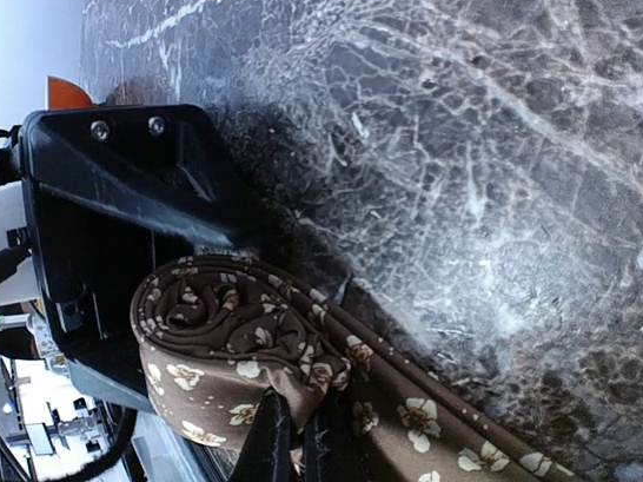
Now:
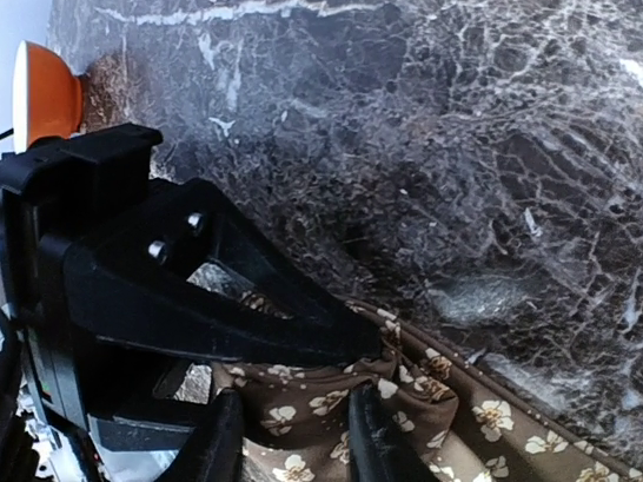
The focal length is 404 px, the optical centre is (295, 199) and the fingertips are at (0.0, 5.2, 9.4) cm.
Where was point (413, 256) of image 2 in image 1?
[285, 189]
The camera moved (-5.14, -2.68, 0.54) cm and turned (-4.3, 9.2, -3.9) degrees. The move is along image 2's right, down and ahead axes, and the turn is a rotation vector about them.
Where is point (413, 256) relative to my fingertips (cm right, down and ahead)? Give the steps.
Match in image 1: (285, 189)
Lens distortion: small
With the camera's turn undone = (285, 189) rotated by (4.3, -9.2, 3.9) degrees = (221, 155)
Shift in x = 221 − 413 = -192 px
Pixels from centre = 221 − 295 = -74 px
Depth = (focal length × move right − pixels from centre × move ahead) / shift = (404 × (-5.14) − (-74) × 0.54) / (-192) = (-2076.56 − (-39.96)) / (-192) = -2036.6 / (-192) = 10.6 cm
Right of the camera = (x − centre x) × depth / focal length = (413 − 295) × 10.6 / 404 = 3.1 cm
Down from the camera = (y − centre y) × depth / focal length = (256 − 199) × 10.6 / 404 = 1.5 cm
Offset = (right, down, depth) − fingertips = (3.1, 1.5, 10.6) − (0.0, 5.2, 9.4) = (3.1, -3.7, 1.2) cm
Would closing now pinch that exact spot? no
